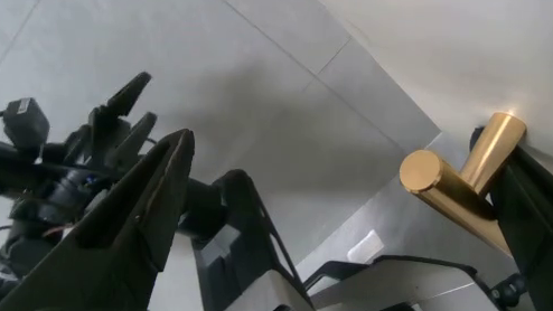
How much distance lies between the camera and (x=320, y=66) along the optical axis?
2.024 ft

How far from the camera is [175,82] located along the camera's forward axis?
1.952 feet

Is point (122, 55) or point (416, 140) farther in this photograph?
point (416, 140)

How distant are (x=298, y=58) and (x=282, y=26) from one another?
6.2 centimetres

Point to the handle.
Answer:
[459, 177]

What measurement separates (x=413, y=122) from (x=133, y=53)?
0.542 meters

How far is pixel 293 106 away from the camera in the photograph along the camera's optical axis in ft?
2.192

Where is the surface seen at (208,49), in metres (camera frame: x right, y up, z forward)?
(-0.101, 0.161, 0.565)

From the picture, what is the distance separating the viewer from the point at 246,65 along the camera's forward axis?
594 mm

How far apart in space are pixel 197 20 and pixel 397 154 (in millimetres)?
516

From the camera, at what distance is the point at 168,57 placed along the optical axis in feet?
1.851

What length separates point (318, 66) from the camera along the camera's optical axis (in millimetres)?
616

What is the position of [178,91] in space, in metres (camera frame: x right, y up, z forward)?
(-0.155, 0.104, 0.605)

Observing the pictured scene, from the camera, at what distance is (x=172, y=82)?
0.594 m

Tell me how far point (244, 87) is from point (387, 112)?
0.966 ft

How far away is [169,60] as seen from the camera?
56.9cm

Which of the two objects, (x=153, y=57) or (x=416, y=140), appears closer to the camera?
(x=153, y=57)
